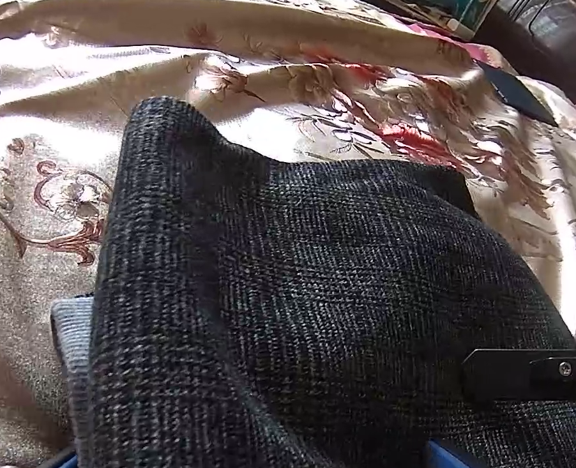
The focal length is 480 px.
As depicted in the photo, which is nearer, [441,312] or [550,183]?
[441,312]

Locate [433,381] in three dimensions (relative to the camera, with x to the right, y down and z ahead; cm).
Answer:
(5.0, 4.8, 15.0)

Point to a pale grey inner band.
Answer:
(69, 346)

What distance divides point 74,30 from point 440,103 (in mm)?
369

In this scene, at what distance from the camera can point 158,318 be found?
0.387 ft

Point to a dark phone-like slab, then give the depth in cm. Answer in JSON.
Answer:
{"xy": [516, 94], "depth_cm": 97.1}

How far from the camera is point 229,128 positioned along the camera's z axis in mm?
285

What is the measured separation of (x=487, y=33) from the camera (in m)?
1.445

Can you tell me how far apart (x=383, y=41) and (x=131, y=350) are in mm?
564

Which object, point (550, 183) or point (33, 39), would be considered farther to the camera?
point (550, 183)

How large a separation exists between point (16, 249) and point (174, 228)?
6.5 centimetres

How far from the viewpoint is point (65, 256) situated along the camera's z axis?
0.532 feet

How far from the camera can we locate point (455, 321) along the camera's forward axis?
170mm

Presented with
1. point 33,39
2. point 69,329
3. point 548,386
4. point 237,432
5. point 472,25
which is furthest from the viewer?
point 472,25

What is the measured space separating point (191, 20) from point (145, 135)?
26.9 cm

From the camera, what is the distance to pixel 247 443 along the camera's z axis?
0.104 meters

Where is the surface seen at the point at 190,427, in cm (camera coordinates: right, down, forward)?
(-2.2, 4.4, 10.1)

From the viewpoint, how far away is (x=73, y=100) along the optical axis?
0.231 m

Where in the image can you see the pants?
[293, 269]

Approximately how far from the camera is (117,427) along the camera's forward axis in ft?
0.318
